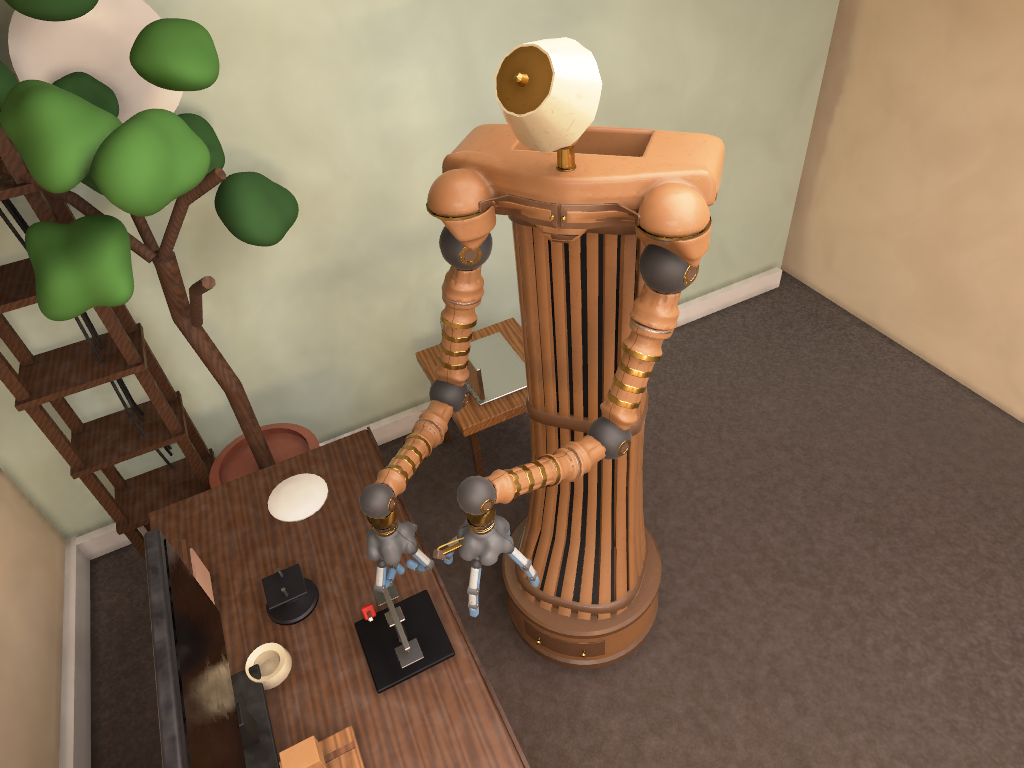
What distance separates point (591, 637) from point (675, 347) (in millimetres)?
1960

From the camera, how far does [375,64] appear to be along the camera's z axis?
240.3cm

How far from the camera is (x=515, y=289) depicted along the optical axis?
330.0cm

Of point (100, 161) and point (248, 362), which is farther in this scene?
point (248, 362)

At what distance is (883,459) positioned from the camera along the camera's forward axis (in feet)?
10.13

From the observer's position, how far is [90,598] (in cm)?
288.7

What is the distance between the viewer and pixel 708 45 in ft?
9.77

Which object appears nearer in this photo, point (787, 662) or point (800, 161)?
point (787, 662)

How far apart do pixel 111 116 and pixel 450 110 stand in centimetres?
140.9

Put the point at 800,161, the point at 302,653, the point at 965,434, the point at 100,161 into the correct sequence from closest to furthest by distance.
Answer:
the point at 100,161
the point at 302,653
the point at 965,434
the point at 800,161

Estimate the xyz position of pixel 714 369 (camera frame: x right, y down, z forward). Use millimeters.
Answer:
(1104, -79, 3636)

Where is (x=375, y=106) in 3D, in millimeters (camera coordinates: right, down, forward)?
(-509, -1036, 2489)

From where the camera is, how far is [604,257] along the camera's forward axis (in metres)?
1.62

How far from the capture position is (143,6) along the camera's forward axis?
1.93 m

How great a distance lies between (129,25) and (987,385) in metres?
3.85

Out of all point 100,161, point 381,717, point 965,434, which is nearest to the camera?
point 100,161

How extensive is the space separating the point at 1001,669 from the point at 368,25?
124.93 inches

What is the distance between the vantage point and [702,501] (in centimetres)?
299.8

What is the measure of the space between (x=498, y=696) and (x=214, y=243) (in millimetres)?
1989

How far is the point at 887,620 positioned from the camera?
252.4 centimetres

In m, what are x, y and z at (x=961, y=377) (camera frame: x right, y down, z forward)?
(2.286, -0.033, 3.392)

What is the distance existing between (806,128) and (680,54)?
1025 millimetres

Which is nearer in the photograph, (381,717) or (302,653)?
(381,717)
